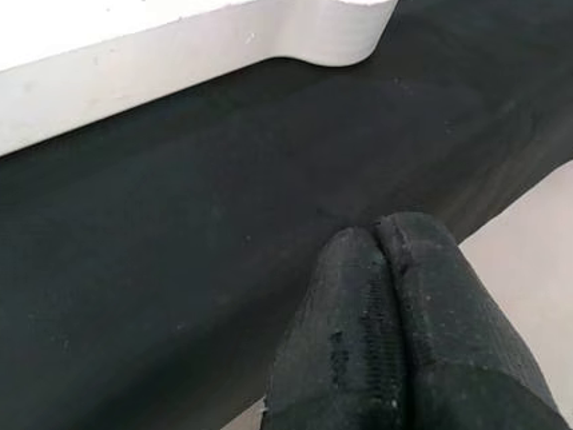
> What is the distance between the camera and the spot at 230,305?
19.3 centimeters.
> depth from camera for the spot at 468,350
6.2 centimeters.
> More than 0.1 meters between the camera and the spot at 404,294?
No.
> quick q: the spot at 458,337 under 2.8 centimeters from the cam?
No.
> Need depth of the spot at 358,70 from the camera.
26.2 centimeters.
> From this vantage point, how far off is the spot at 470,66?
28.8 centimeters.
